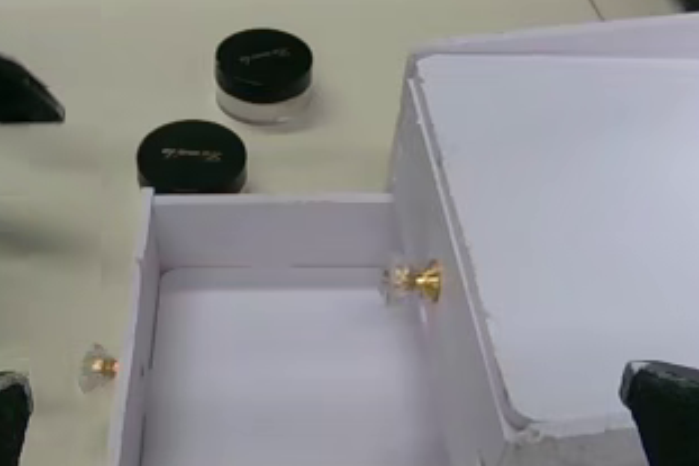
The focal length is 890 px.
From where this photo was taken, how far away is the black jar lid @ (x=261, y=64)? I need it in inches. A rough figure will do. I'd say 18in.
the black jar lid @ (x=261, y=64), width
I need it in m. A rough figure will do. 0.05m, roughly.
